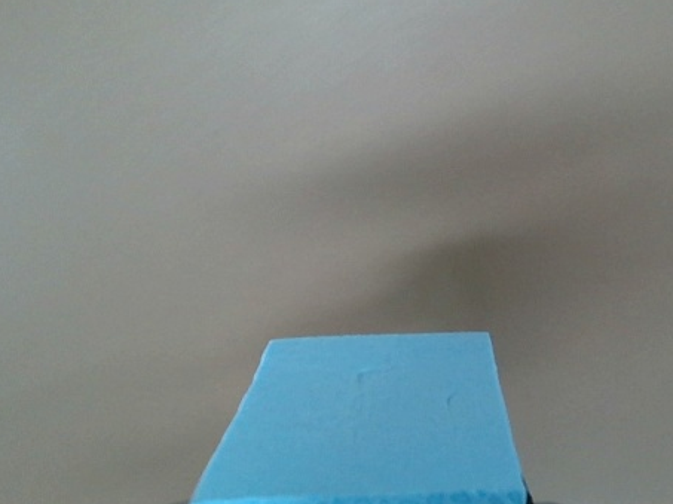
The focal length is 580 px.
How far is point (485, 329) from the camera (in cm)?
33.8
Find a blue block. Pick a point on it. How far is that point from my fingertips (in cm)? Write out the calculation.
Where the fingertips would meet: pixel (383, 468), depth ≈ 16.4 cm
Blue block: pixel (363, 477), depth ≈ 10.6 cm
Ahead = object depth - fingertip depth = 10.6 - 16.4 = -5.8 cm
Right of the fingertips ≈ 0.0 cm
Down from the fingertips ≈ -2.0 cm
Total distance = sqrt(ahead^2 + right^2 + down^2) = sqrt((-5.8)^2 + 0.0^2 + (-2.0)^2) = 6.1 cm
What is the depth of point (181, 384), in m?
0.350
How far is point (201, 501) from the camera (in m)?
0.102
